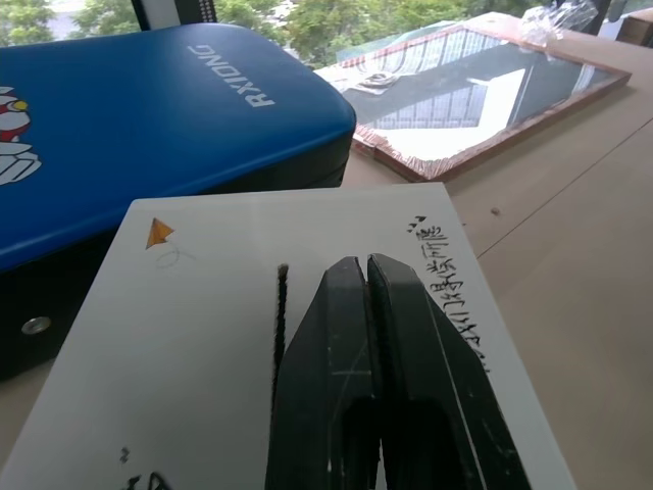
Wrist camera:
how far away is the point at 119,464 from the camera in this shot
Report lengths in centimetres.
8.7 cm.
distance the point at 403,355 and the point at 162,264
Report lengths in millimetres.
94 mm.
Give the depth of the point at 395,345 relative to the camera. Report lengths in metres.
0.065 m.
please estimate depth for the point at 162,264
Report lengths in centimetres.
13.0 cm.
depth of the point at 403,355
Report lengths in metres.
0.063 m.
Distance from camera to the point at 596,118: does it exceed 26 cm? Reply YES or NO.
YES.
